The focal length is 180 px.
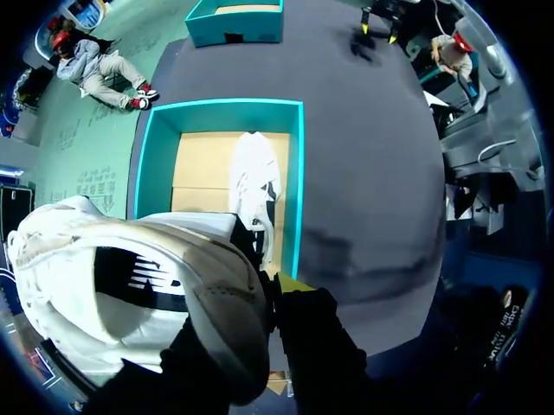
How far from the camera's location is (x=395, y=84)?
1.449 feet

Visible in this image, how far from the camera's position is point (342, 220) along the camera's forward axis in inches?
16.71

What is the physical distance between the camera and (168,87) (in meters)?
0.419

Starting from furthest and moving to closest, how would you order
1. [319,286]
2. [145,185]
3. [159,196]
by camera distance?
[319,286]
[159,196]
[145,185]

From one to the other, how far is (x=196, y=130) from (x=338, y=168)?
1.209ft

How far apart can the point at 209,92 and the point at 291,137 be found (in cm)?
27.6

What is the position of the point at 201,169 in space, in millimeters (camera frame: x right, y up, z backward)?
(-164, 89, -412)

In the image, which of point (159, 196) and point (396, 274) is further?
point (396, 274)

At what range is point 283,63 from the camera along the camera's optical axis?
1.416 feet

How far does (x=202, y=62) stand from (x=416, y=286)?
1028mm

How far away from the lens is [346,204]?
425mm

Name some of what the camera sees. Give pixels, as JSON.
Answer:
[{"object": "white shoe", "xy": [131, 277]}]

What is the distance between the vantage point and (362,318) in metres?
0.420

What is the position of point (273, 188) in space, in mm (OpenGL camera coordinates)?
(6, 37, -354)

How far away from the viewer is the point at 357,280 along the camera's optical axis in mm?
422

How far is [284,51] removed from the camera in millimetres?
433

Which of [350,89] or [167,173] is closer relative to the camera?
[167,173]

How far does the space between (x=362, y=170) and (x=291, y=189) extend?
223 millimetres
